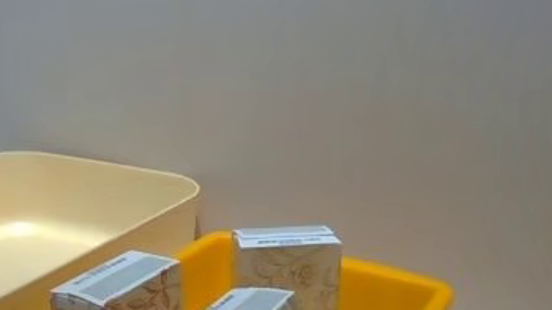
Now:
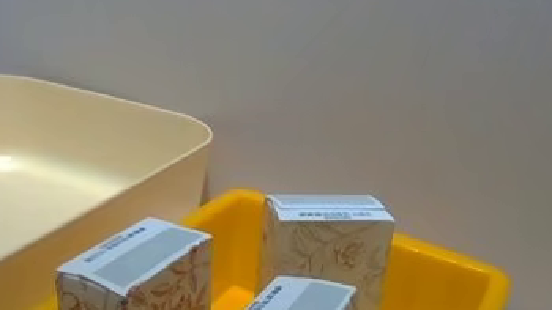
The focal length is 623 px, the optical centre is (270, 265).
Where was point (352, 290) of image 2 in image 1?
[291, 294]
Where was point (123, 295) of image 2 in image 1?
[102, 305]
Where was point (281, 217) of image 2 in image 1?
[242, 245]
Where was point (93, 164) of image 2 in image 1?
[99, 223]
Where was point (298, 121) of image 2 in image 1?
[273, 172]
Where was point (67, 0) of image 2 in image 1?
[71, 84]
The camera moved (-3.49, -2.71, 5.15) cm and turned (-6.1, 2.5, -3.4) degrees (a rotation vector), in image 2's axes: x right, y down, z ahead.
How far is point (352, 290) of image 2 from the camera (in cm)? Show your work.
Match in image 1: (291, 294)
Lens distortion: small
Without the rotation = (291, 294) rotated by (6.1, -2.5, 3.4) degrees = (264, 228)
Disparity in x = 264 - 352 = -88 px
Pixels from centre = 264 - 270 = -6 px
Depth = (focal length * move right - pixels from centre * move ahead) / disparity = (623 * (-3.49) - (-6) * 5.15) / (-88) = (-2174.27 - (-30.9)) / (-88) = -2143.37 / (-88) = 24.4 cm
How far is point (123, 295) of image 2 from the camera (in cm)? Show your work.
Match in image 1: (102, 305)
Lens distortion: small
Without the rotation = (102, 305) rotated by (6.1, -2.5, 3.4) degrees = (72, 228)
Disparity in y = 228 - 295 = -67 px
Pixels from centre = 228 - 265 = -37 px
Depth = (focal length * move down - pixels from centre * move ahead) / disparity = (623 * (-2.71) - (-37) * 5.15) / (-67) = (-1688.33 - (-190.55)) / (-67) = -1497.78 / (-67) = 22.4 cm
